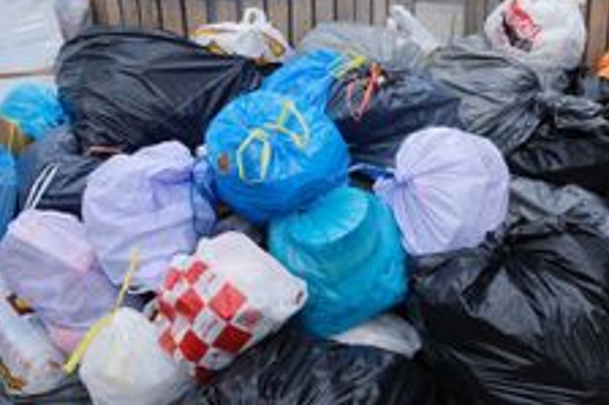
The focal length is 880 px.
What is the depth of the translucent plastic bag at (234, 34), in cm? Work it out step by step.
Edge pixels: (195, 29), (290, 51)
True span ≈ 37.5 cm
Span in pixels = √((290 − 195)² + (51 − 29)²) = 98 px
Distance from the camera = focal length × true span ÷ span in pixels = 880 × 37.5 ÷ 98 = 336.7 cm
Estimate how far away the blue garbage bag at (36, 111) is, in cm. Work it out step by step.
Edge pixels: (4, 118), (56, 87)
True span ≈ 22.7 cm
Span in pixels = √((56 − 4)² + (118 − 87)²) = 61 px
Distance from the camera = focal length × true span ÷ span in pixels = 880 × 22.7 ÷ 61 = 327.5 cm
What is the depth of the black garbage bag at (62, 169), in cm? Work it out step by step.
Edge pixels: (65, 123), (65, 213)
True span ≈ 28.9 cm
Span in pixels = 213 − 123 = 90 px
Distance from the camera = focal length × true span ÷ span in pixels = 880 × 28.9 ÷ 90 = 282.6 cm
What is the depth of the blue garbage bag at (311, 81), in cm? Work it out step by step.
Edge pixels: (258, 89), (364, 60)
True span ≈ 37.5 cm
Span in pixels = √((364 − 258)² + (89 − 60)²) = 110 px
Distance from the camera = focal length × true span ÷ span in pixels = 880 × 37.5 ÷ 110 = 300.0 cm
